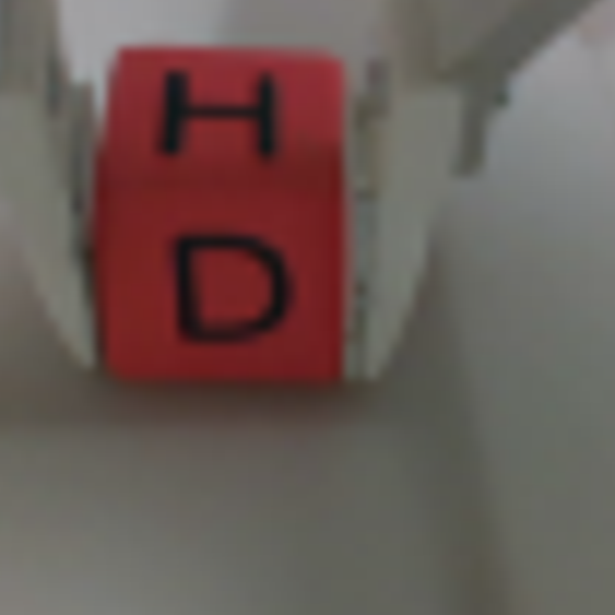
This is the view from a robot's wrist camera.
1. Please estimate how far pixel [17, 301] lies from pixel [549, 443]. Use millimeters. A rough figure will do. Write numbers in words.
seventy-five millimetres
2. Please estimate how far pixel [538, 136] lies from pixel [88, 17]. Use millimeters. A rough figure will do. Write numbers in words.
seventy-nine millimetres
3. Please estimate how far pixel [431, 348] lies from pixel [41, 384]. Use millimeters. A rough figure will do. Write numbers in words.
fifty-three millimetres
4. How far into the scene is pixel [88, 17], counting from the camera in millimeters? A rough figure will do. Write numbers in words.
two hundred fourteen millimetres
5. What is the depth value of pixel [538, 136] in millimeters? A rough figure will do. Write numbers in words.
two hundred four millimetres
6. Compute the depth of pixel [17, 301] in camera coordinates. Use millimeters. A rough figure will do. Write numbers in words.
one hundred seventy-three millimetres
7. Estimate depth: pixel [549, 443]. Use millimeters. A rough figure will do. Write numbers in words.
one hundred sixty-two millimetres
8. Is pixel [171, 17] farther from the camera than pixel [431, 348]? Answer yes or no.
yes
